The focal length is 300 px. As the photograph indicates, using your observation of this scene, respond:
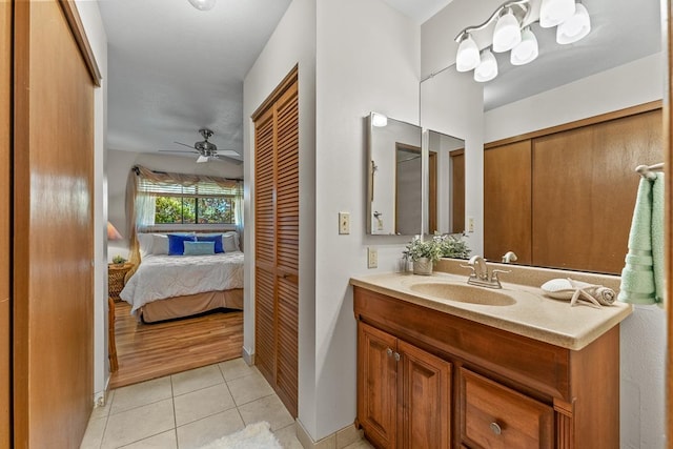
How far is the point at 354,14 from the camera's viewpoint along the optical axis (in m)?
1.64

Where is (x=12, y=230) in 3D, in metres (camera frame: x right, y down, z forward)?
(-0.97, 0.02, 0.89)

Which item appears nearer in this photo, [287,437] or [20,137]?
[20,137]

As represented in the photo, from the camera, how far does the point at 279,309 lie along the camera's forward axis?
6.69 feet

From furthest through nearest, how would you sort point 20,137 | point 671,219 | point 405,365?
point 405,365
point 20,137
point 671,219

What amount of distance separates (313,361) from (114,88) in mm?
3226

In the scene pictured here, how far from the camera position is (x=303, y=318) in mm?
1639

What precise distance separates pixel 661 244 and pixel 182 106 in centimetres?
390

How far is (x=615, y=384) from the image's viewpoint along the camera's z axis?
107 cm

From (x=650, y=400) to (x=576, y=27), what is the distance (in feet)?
4.98

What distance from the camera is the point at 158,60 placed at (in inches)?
94.7

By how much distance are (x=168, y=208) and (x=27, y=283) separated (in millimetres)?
5076

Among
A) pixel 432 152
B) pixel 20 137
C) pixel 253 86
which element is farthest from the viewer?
pixel 253 86

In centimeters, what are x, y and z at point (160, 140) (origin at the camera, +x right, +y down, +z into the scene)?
(-274, -131, 459)

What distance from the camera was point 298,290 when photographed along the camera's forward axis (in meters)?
1.75

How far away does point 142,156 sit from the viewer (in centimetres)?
533

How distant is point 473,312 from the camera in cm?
101

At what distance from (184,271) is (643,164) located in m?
4.13

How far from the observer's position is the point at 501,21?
4.87ft

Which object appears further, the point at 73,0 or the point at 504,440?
the point at 73,0

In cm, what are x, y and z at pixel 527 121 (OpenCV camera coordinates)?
(95, -51, 146)

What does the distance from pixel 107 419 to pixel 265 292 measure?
1199mm

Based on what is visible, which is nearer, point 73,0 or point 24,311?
point 24,311
